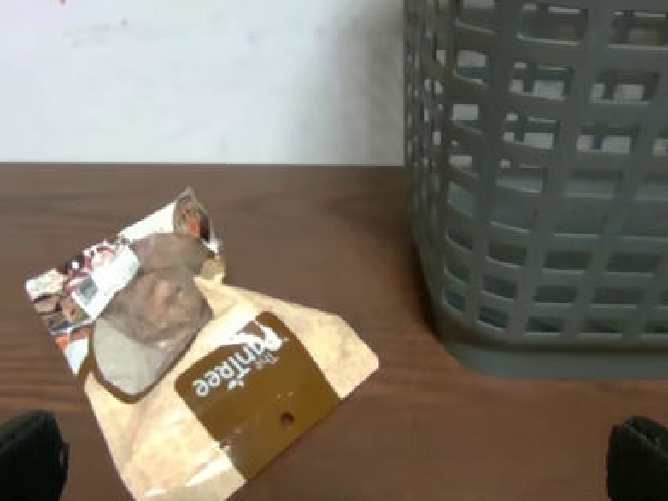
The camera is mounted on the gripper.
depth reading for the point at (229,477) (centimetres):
27.0
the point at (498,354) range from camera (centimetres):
33.4
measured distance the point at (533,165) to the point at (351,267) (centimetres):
21.9
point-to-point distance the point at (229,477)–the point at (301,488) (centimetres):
3.6
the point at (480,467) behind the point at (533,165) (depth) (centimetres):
4.2
